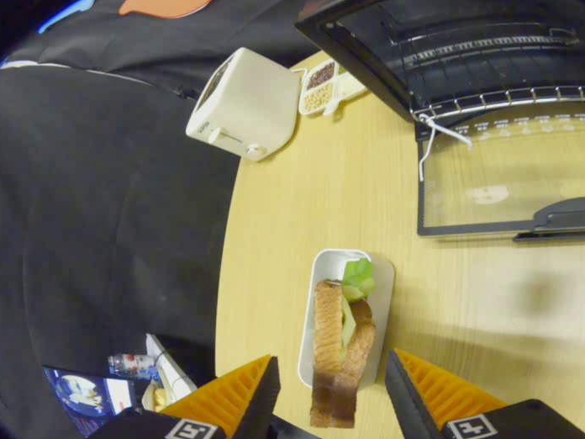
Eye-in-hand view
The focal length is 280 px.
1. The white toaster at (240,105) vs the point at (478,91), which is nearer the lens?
The point at (478,91).
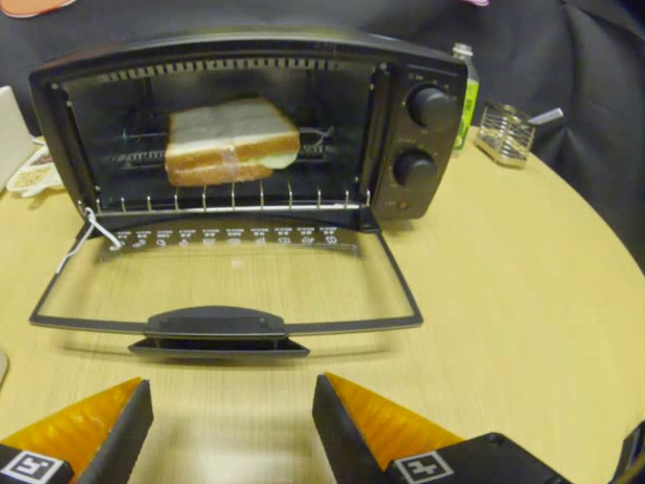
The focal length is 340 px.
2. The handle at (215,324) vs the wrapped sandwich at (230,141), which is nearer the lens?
The handle.
